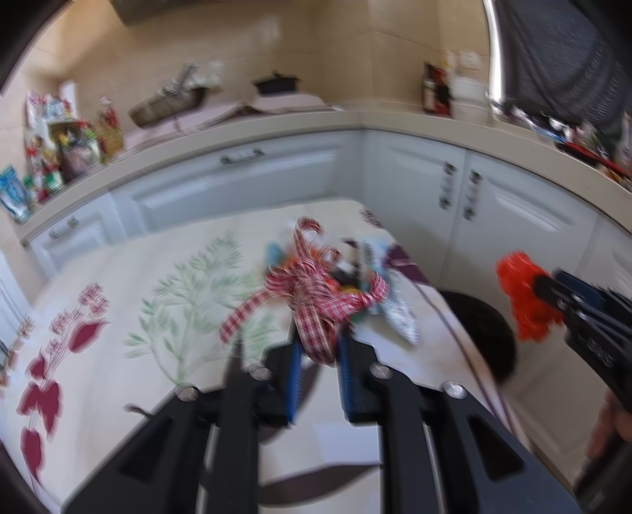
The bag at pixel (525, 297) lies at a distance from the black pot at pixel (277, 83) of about 97.8 centimeters.
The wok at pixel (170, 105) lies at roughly 53.9 centimeters from the camera.
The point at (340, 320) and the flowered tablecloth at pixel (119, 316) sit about 29.9 centimeters from each other.
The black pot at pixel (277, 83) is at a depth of 72.1 centimeters.
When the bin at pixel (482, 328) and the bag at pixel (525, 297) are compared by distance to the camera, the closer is the bag.
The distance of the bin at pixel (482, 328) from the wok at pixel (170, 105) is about 106.8 centimeters.
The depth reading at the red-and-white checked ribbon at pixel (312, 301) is 11.3 centimeters.
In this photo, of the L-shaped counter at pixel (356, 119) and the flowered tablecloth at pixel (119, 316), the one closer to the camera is the flowered tablecloth.
